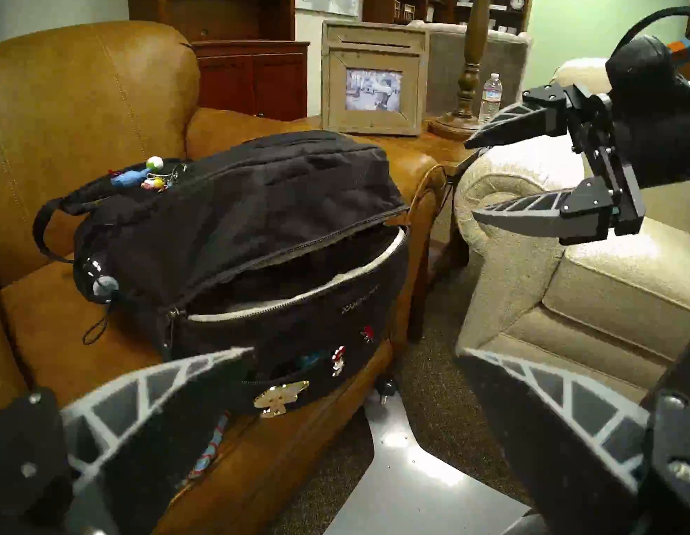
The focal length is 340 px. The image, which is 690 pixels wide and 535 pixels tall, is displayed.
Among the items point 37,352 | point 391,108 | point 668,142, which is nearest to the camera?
point 668,142

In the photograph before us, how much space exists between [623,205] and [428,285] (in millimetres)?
1216

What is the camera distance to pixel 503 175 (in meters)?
0.685

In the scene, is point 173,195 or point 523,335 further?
point 523,335

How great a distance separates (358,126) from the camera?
974mm

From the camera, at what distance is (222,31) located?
1.839 meters

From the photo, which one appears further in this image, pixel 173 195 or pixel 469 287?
pixel 469 287

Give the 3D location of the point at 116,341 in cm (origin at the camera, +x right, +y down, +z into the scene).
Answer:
(-31.1, 10.1, 43.8)

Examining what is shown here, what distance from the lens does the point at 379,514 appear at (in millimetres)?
637

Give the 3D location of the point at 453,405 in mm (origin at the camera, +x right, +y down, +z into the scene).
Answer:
(313, 398, 949)

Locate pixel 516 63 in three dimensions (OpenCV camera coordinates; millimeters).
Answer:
(923, -1106, 1659)

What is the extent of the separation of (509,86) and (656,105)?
193.9cm

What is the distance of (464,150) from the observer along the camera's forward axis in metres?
0.920

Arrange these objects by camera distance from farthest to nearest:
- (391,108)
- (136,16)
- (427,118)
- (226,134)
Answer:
(136,16) → (427,118) → (391,108) → (226,134)

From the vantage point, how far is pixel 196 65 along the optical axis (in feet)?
2.925

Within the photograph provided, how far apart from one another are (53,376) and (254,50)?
1805 mm

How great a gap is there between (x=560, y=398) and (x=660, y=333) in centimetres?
84.9

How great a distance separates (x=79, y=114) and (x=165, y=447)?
2.696 feet

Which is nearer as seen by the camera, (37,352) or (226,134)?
(37,352)

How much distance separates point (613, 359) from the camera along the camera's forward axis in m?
0.725

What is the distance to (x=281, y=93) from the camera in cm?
192.5

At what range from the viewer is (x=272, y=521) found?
0.686 m

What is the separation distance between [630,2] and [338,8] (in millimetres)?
3183
